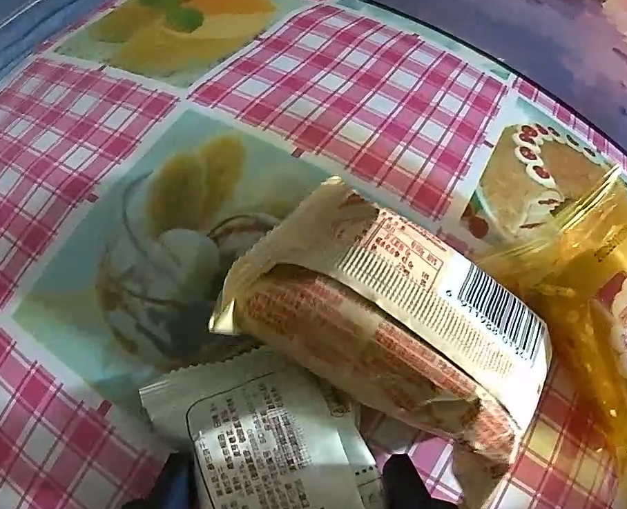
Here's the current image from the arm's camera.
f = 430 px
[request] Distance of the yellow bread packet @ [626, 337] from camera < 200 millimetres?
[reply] yes
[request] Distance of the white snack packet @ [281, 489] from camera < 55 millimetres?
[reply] no
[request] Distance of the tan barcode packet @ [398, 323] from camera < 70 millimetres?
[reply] no
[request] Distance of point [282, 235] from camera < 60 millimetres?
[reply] no
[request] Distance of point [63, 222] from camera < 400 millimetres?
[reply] yes
